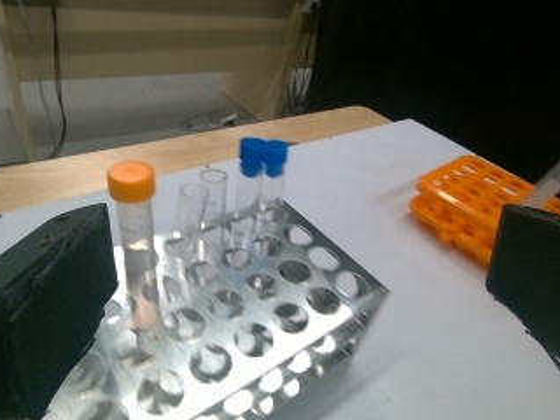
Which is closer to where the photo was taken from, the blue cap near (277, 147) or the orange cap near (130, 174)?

The orange cap is nearer.

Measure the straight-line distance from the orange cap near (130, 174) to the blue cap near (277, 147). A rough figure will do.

About 89 millimeters.

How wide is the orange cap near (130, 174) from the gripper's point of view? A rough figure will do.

Roughly 20 millimeters.

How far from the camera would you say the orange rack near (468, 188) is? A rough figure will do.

About 385 millimeters from the camera.

